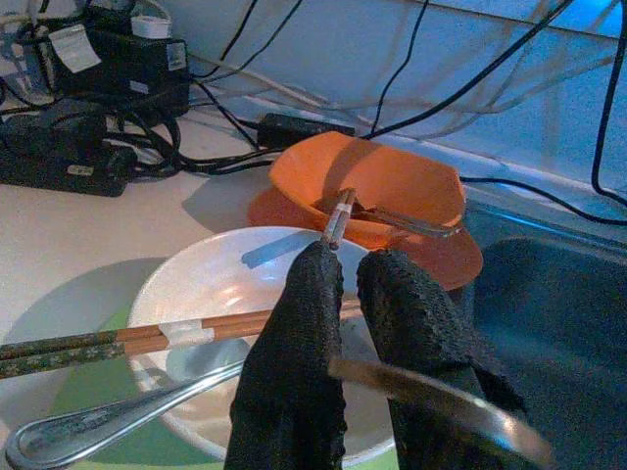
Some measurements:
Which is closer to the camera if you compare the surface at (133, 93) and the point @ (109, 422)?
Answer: the point @ (109, 422)
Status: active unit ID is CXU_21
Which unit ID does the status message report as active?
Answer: The active unit ID is CXU_21.
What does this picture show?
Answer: A dark gripper reaches over a white bowl with chopsticks and a metal utensil resting on it, next to an orange bowl and a tangle of black cables.
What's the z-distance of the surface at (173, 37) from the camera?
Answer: about 581mm
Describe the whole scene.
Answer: A pair of dark gripper fingers is held over a white bowl on a light surface, with taped wooden chopsticks and a metal utensil lying across the bowl. Behind it is an orange bowl holding more utensils, with a dark bin to the right. Black boxes and many cables run along the wall at the back.
